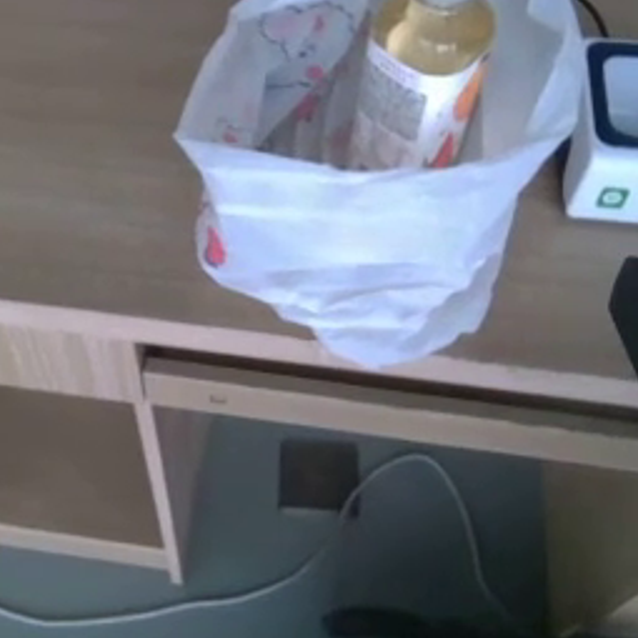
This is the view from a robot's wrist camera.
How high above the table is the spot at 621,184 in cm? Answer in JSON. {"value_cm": 3.6}
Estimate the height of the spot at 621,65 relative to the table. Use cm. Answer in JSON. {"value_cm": 6.4}
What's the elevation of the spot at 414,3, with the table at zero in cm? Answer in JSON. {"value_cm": 15.0}
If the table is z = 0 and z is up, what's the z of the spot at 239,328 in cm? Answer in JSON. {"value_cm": 0.0}
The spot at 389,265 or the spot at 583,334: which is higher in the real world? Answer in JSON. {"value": "spot at 389,265"}
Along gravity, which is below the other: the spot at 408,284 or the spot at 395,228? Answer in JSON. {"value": "spot at 408,284"}
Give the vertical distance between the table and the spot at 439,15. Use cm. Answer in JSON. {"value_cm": 15.0}
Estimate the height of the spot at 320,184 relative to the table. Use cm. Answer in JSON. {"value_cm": 12.4}
